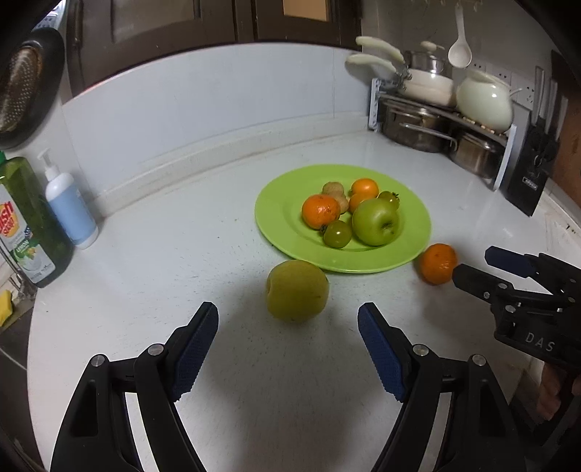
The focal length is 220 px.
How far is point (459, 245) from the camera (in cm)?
22.8
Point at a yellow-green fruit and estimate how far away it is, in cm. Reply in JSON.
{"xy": [297, 291], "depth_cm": 15.2}
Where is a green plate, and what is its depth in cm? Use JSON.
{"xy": [276, 214], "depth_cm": 26.0}
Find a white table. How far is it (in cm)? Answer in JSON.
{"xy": [182, 261], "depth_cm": 23.5}
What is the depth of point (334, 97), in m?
0.47
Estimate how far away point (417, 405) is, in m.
0.04
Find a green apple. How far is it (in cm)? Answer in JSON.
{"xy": [376, 222], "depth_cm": 20.2}
